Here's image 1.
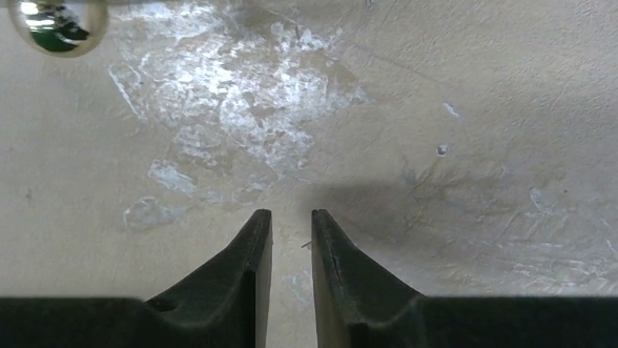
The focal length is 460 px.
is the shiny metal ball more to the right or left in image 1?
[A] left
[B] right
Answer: A
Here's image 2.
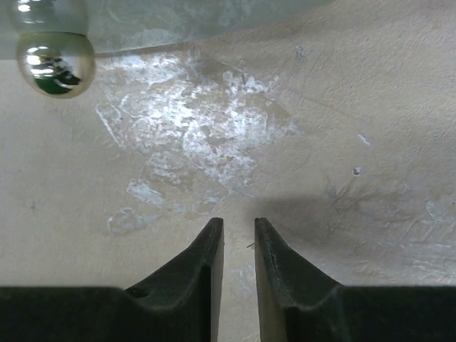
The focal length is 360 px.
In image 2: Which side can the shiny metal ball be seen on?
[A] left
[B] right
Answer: A
